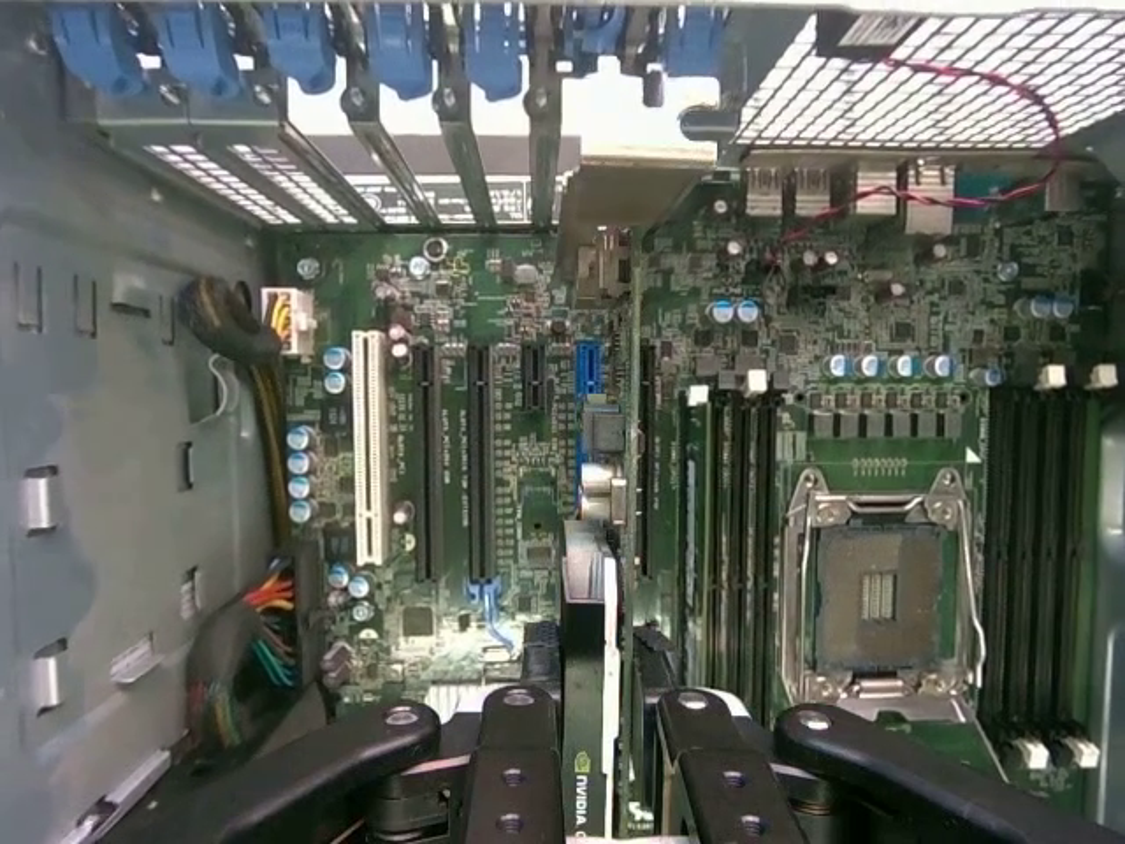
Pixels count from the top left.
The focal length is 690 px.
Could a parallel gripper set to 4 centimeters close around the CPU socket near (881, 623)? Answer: No.
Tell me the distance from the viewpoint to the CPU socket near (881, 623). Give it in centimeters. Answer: ~27.4 centimeters.
